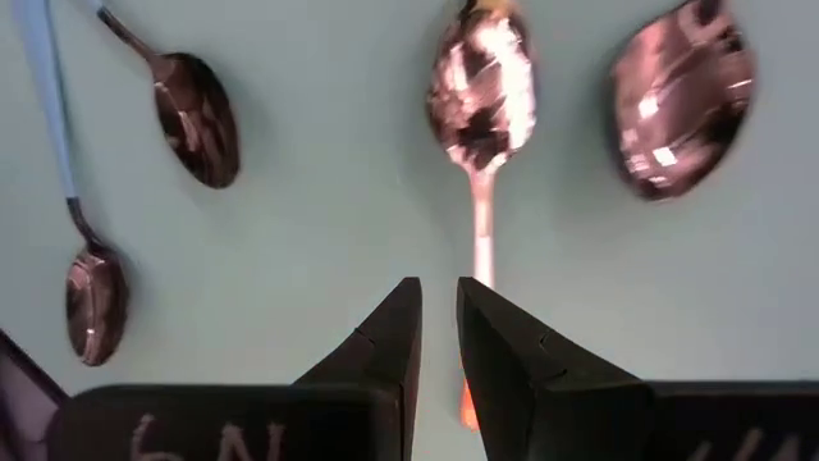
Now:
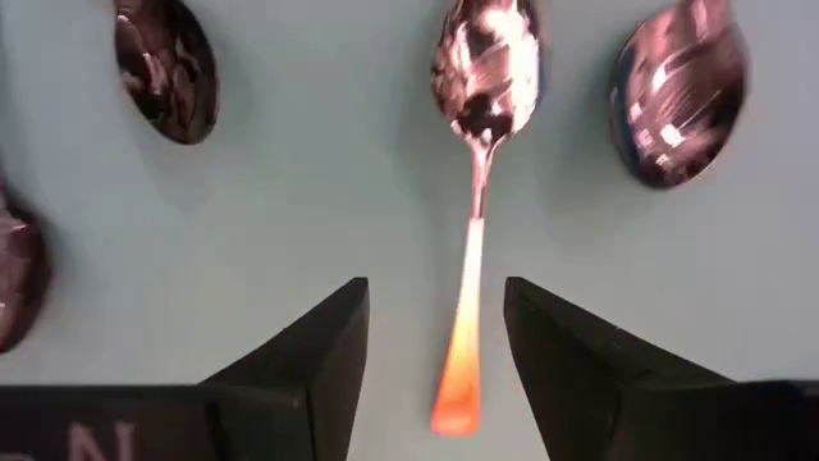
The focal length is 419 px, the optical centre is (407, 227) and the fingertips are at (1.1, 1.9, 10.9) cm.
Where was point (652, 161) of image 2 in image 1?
[646, 181]
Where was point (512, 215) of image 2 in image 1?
[519, 226]
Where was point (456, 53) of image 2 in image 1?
[450, 74]
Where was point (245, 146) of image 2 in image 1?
[270, 183]
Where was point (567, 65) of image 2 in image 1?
[565, 73]
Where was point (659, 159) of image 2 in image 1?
[653, 178]
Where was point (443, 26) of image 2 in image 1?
[437, 47]
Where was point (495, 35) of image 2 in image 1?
[487, 53]
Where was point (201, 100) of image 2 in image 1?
[227, 153]
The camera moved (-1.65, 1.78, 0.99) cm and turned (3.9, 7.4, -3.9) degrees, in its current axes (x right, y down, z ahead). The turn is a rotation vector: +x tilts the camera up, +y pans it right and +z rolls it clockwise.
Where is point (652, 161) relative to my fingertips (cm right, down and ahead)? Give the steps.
Match in image 1: (646, 181)
Lens distortion: small
With the camera's turn undone = (646, 181) rotated by (-3.9, -7.4, 3.9) degrees = (580, 225)
Shift in x = 580 − 652 = -72 px
Pixels from centre = 580 − 407 = 173 px
Depth = (focal length × move right − pixels from centre × move ahead) ÷ shift = (419 × (-1.65) − 173 × 0.99) ÷ (-72) = (-691.35 − 171.27) ÷ (-72) = -862.62 ÷ (-72) = 12.0 cm
Right of the camera = (x − centre x) × depth ÷ focal length = (652 − 407) × 12.0 ÷ 419 = 7.0 cm
Down from the camera = (y − centre y) × depth ÷ focal length = (161 − 227) × 12.0 ÷ 419 = -1.9 cm
Offset = (right, down, depth) − fingertips = (7.0, -1.9, 12.0) − (1.1, 1.9, 10.9) = (5.9, -3.8, 1.1) cm
Between the fingers? no
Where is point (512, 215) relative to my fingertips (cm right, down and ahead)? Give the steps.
Match in image 1: (519, 226)
Lens distortion: small
With the camera's turn undone = (519, 226) rotated by (-3.9, -7.4, 3.9) degrees = (462, 260)
Shift in x = 462 − 512 = -50 px
Pixels from centre = 462 − 407 = 55 px
Depth = (focal length × move right − pixels from centre × move ahead) ÷ shift = (419 × (-1.65) − 55 × 0.99) ÷ (-50) = (-691.35 − 54.45) ÷ (-50) = -745.8 ÷ (-50) = 14.9 cm
Right of the camera = (x − centre x) × depth ÷ focal length = (512 − 407) × 14.9 ÷ 419 = 3.7 cm
Down from the camera = (y − centre y) × depth ÷ focal length = (215 − 227) × 14.9 ÷ 419 = -0.4 cm
Offset = (right, down, depth) − fingertips = (3.7, -0.4, 14.9) − (1.1, 1.9, 10.9) = (2.6, -2.3, 4.0) cm
Between the fingers? no
